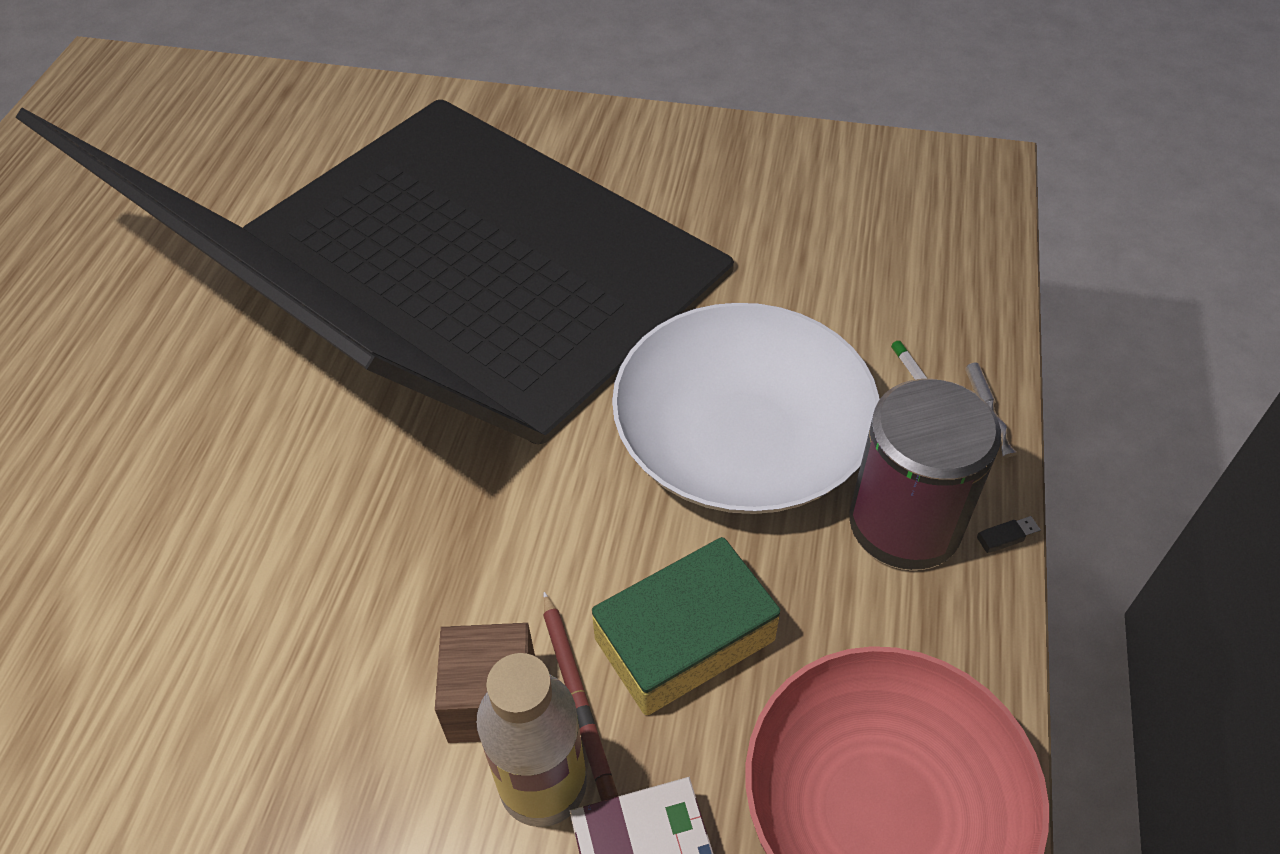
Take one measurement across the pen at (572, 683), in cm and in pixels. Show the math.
True size ≈ 13.4 cm
Opposite edges: (544, 594), (609, 798)
Apparent size = sqrt((609 - 544)^2 + (798 - 594)^2) = 214 px
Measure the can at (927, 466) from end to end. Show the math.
True size ≈ 12.4 cm
Opposite edges: (902, 568), (948, 381)
Apparent size = sqrt((948 - 902)^2 + (568 - 381)^2) = 193 px
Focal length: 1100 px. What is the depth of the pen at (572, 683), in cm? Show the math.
Distance = focal length * true size / apparent size = 1100 * 13.4 / 214 = 68.9 cm
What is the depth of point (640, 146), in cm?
97.0
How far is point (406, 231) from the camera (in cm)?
89.0
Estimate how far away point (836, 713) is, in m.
0.632
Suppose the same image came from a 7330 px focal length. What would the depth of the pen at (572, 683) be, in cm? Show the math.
Distance = focal length * true size / apparent size = 7330 * 13.4 / 214 = 459.0 cm
